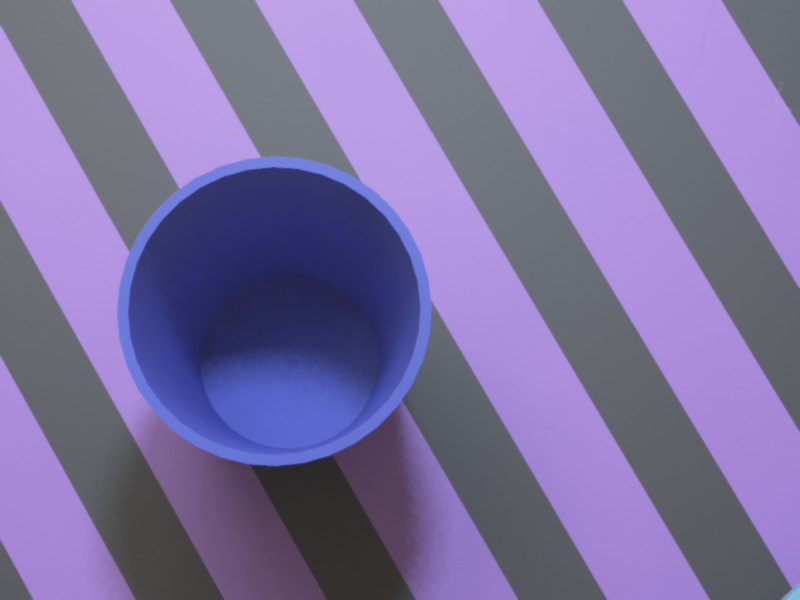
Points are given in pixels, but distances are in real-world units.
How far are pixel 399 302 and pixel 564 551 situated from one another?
0.100 metres

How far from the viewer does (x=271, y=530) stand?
821 mm

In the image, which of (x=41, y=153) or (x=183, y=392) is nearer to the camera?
(x=183, y=392)

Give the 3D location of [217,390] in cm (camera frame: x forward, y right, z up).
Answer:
(82.5, -5.5, -2.7)

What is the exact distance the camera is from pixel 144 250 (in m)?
0.747

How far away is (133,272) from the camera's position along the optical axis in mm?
745

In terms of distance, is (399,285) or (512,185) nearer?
(399,285)

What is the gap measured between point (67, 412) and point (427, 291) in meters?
0.143

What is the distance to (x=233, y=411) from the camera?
82.4cm

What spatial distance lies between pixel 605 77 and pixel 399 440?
0.131 metres

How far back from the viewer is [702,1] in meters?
0.851

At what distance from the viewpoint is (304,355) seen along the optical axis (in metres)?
0.827

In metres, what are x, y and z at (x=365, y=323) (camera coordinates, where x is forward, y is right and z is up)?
(0.829, -0.011, -0.007)

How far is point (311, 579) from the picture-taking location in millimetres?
819

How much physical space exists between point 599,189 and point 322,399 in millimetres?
108

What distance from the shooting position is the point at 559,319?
32.78 inches
